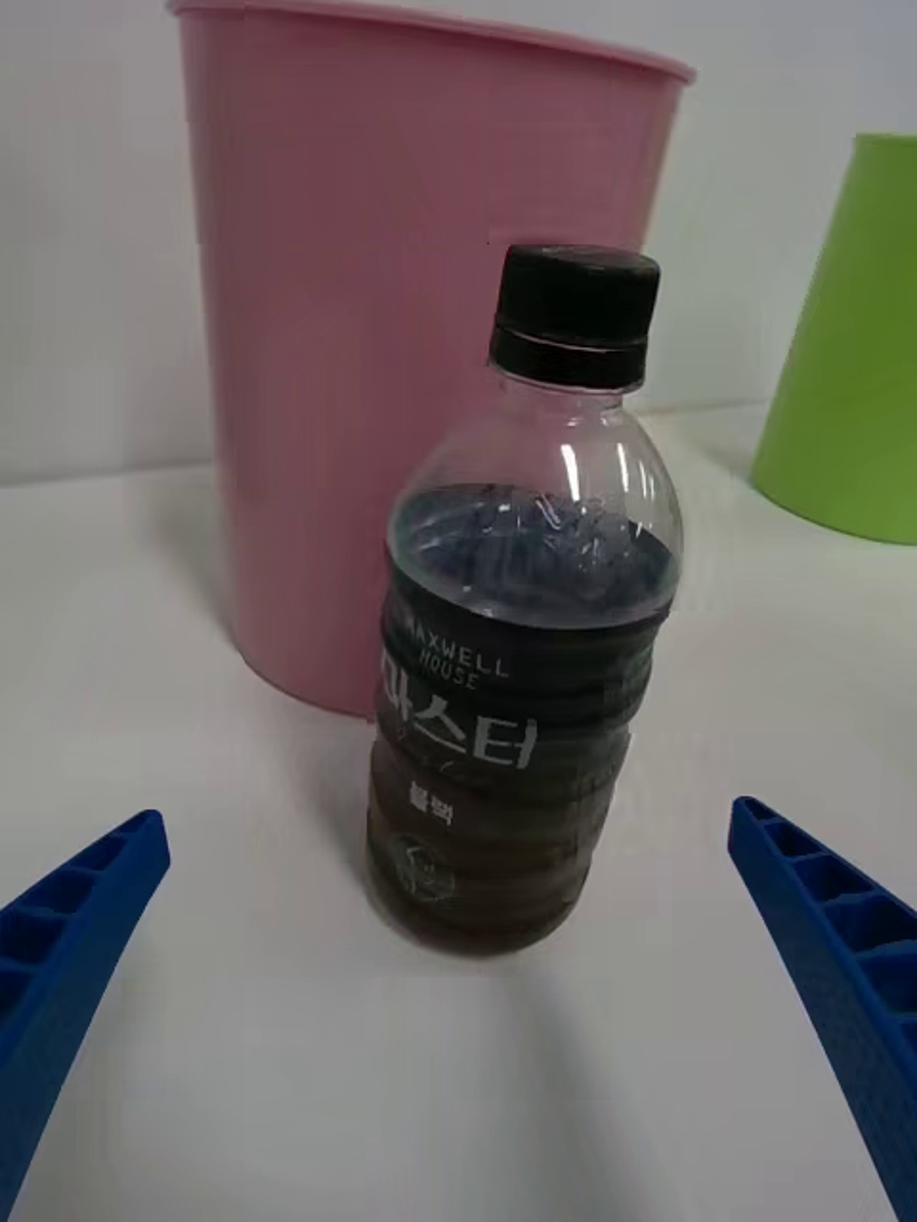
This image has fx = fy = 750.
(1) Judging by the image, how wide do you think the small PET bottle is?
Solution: 6.3 cm
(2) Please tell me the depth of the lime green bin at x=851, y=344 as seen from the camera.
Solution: It's 45.8 cm away.
